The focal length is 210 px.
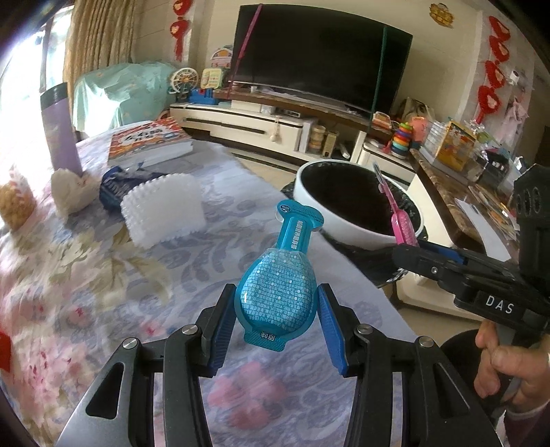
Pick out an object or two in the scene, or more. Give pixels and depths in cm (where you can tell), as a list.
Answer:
- cloth-covered bench [103, 282]: 15.7 cm
- bin [309, 193]
- blue packet [278, 292]: 11.2 cm
- crumpled blue wrapper [115, 186]: 20.1 cm

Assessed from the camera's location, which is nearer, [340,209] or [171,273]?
[171,273]

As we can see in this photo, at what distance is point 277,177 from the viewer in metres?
1.195

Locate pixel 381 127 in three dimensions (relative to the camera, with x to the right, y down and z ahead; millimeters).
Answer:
(645, -703, 1130)

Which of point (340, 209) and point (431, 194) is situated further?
point (431, 194)

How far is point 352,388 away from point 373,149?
1320 mm

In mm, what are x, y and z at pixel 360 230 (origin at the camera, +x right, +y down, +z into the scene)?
(86, -8, 220)

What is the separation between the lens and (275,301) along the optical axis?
4.31 inches

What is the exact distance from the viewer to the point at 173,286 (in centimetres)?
17.5

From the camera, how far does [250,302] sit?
107 mm

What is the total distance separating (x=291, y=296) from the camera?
112 mm

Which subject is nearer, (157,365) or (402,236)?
(157,365)

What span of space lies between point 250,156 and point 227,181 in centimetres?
111.7

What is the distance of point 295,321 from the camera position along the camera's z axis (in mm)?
107

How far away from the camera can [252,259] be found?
21.2cm

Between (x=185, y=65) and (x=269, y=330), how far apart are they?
197.7 centimetres

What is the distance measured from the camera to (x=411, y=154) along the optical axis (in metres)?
0.919
